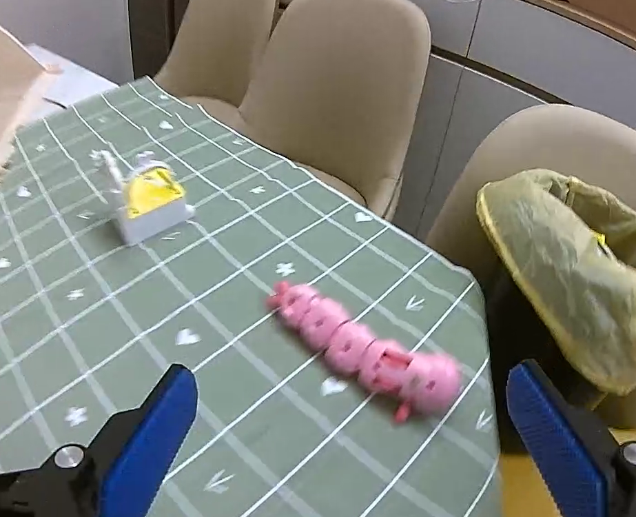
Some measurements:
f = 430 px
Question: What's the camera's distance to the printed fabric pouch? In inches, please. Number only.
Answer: Not in frame

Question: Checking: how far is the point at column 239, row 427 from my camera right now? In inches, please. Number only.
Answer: 9.6

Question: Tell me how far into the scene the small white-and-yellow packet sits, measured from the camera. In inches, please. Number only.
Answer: 13.6

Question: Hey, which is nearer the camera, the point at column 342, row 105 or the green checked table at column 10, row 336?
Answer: green checked table at column 10, row 336

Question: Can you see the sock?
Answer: No

